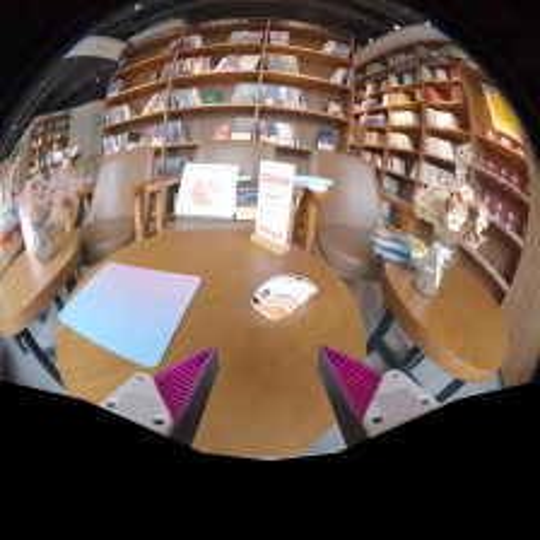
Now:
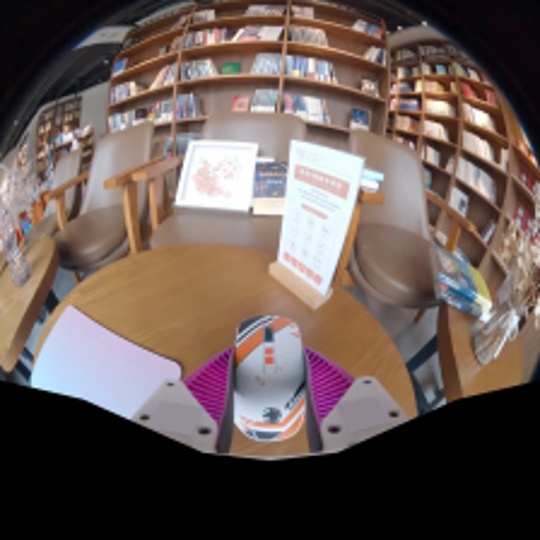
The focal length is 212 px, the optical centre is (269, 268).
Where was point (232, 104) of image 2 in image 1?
[214, 132]
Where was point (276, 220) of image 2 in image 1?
[253, 222]
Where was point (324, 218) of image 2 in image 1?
[279, 199]
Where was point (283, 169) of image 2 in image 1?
[257, 184]
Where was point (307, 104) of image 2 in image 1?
[279, 129]
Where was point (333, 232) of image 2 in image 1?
[284, 205]
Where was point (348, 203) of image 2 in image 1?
[289, 188]
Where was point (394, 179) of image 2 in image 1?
[350, 187]
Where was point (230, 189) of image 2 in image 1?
[218, 201]
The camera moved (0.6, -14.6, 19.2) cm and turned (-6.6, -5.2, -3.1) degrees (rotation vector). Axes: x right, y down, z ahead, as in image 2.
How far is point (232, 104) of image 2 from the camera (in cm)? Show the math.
Same point in image 1: (214, 132)
Lens distortion: too large to triangulate
Estimated depth ≈ 139.4 cm
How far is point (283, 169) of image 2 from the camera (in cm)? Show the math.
Same point in image 1: (257, 184)
Lens distortion: too large to triangulate
Estimated depth ≈ 74.1 cm
